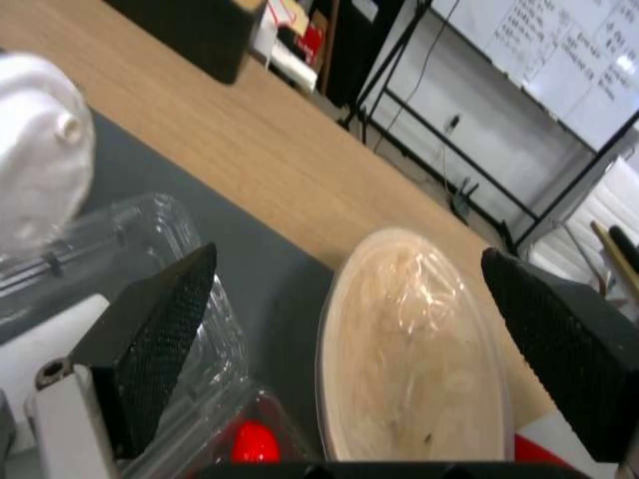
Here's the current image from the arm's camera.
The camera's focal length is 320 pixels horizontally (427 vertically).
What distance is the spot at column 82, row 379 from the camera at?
6.5 cm
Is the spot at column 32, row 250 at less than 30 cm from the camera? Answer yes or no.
yes
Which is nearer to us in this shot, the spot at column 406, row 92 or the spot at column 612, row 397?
the spot at column 612, row 397
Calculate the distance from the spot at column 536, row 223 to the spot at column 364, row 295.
290.0 cm
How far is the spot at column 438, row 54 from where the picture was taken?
223.0 cm
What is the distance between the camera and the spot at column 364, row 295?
25.1 cm
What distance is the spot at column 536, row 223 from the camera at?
258.0 cm
